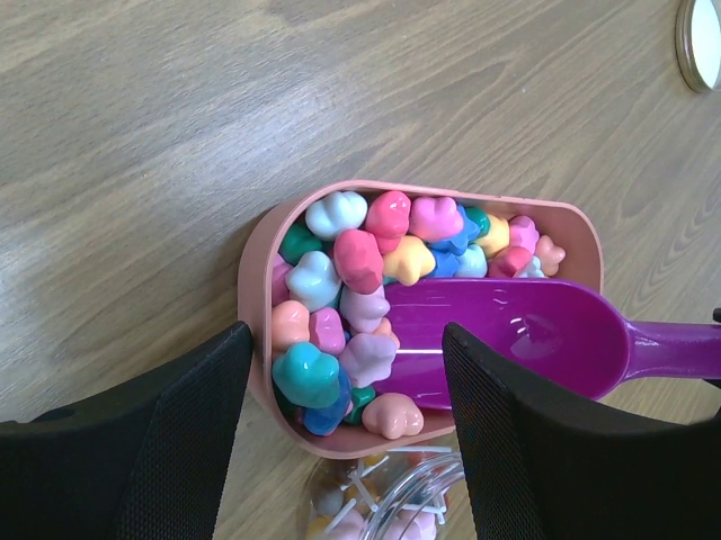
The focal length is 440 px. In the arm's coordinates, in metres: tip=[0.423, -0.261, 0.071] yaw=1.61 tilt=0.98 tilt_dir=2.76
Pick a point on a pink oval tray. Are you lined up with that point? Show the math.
Pink oval tray: at (254, 258)
Going straight down, the gripper lands at: (329, 327)
Offset right in the image ≈ -0.024 m
Offset up in the image ≈ 0.025 m
Image right, in the arm's axes = (cos(yaw), sin(yaw)) = (cos(1.61), sin(1.61)) = (-0.039, 0.999)
Image up, in the arm's axes = (-sin(yaw), cos(yaw)) = (-0.999, -0.039)
Move = offset right × image right + offset up × image up = -0.024 × (-0.039, 0.999) + 0.025 × (-0.999, -0.039) = (-0.024, -0.025) m
New position = tip + move = (0.423, -0.261) + (-0.024, -0.025) = (0.399, -0.286) m
Distance to move = √((-0.024)² + (-0.025)²) = 0.035 m
Lined up (within 0.02 m)? 0.035 ≥ 0.02, so no
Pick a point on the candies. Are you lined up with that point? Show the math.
Candies: at (361, 264)
Going straight down, the gripper lands at: (329, 327)
Offset right in the image ≈ 0.006 m
Offset up in the image ≈ 0.022 m
Image right, in the arm's axes = (cos(yaw), sin(yaw)) = (cos(1.61), sin(1.61)) = (-0.039, 0.999)
Image up, in the arm's axes = (-sin(yaw), cos(yaw)) = (-0.999, -0.039)
Move = offset right × image right + offset up × image up = 0.006 × (-0.039, 0.999) + 0.022 × (-0.999, -0.039) = (-0.022, 0.005) m
New position = tip + move = (0.423, -0.261) + (-0.022, 0.005) = (0.401, -0.256) m
Distance to move = √((-0.022)² + 0.005²) = 0.023 m
Lined up (within 0.02 m)? 0.023 ≥ 0.02, so no
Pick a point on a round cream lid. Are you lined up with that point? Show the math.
Round cream lid: at (701, 44)
Going straight down, the gripper lands at: (329, 327)
Offset right in the image ≈ 0.349 m
Offset up in the image ≈ 0.201 m
Image right, in the arm's axes = (cos(yaw), sin(yaw)) = (cos(1.61), sin(1.61)) = (-0.039, 0.999)
Image up, in the arm's axes = (-sin(yaw), cos(yaw)) = (-0.999, -0.039)
Move = offset right × image right + offset up × image up = 0.349 × (-0.039, 0.999) + 0.201 × (-0.999, -0.039) = (-0.214, 0.341) m
New position = tip + move = (0.423, -0.261) + (-0.214, 0.341) = (0.209, 0.080) m
Distance to move = √((-0.214)² + 0.341²) = 0.403 m
Lined up (within 0.02 m)? 0.403 ≥ 0.02, so no
